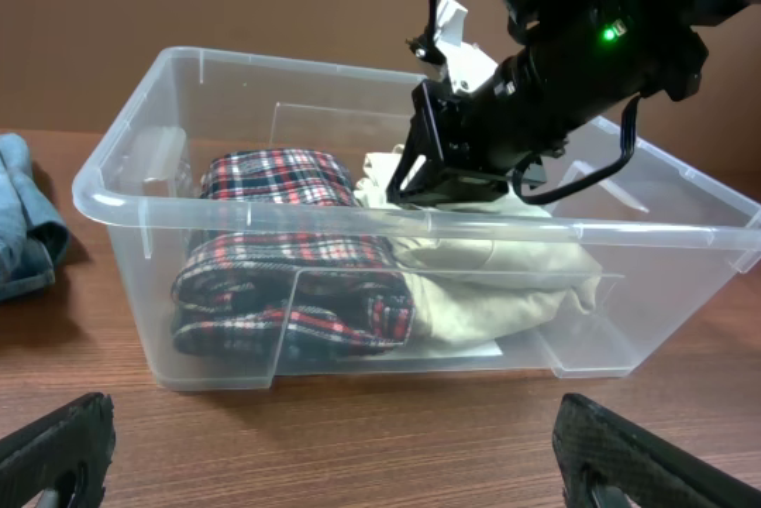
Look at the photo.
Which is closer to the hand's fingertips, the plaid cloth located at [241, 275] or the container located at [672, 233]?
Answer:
closer: the plaid cloth
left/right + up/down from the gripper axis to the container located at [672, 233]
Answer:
172 mm right; 20 mm down
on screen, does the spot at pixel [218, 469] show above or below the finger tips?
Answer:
below
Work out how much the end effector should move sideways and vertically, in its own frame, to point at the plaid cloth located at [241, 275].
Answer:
45 mm left; 32 mm down
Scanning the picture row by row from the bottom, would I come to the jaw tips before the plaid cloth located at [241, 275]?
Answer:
yes
